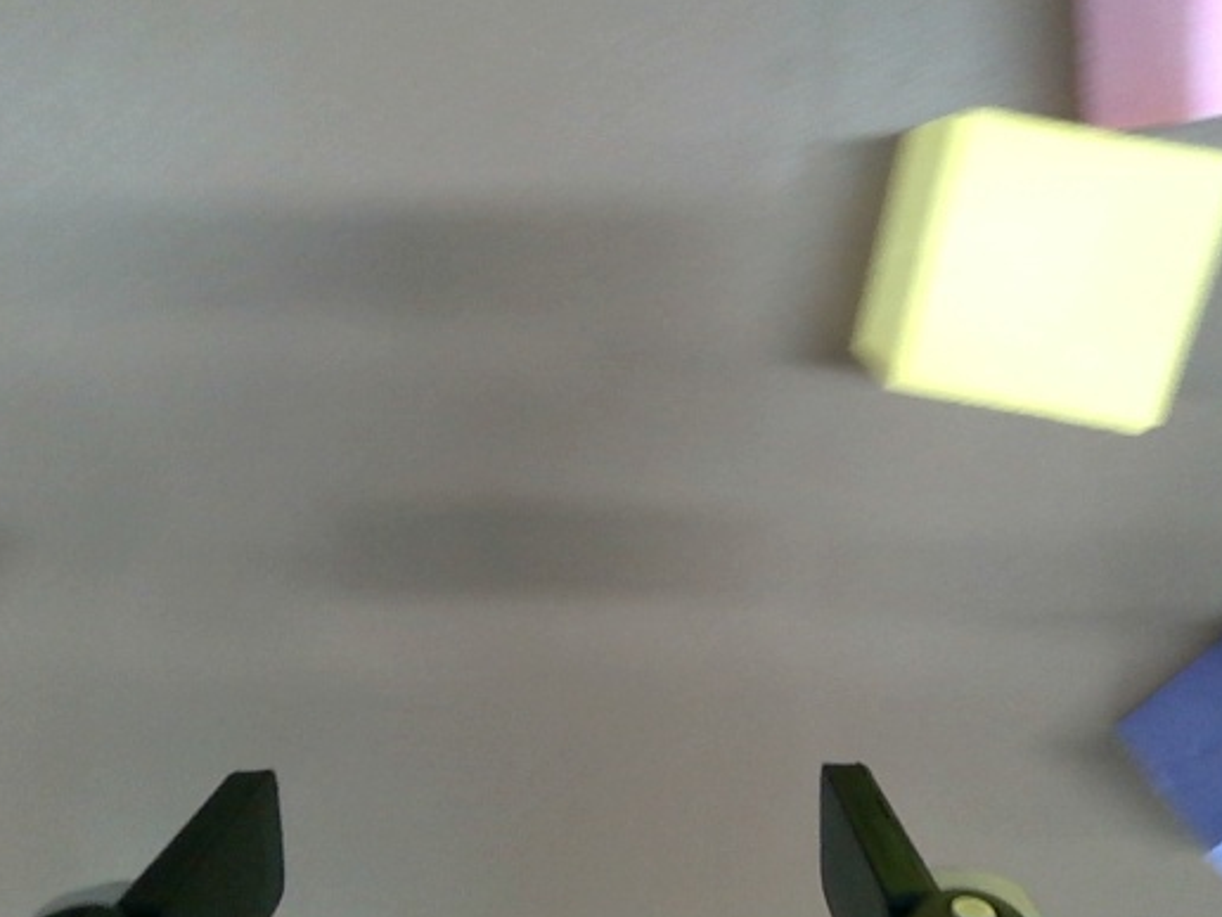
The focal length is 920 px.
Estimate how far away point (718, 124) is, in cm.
25.4
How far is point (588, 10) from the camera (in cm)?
24.9
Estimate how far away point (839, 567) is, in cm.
28.5
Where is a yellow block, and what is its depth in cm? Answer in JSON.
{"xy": [1043, 266], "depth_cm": 20.4}
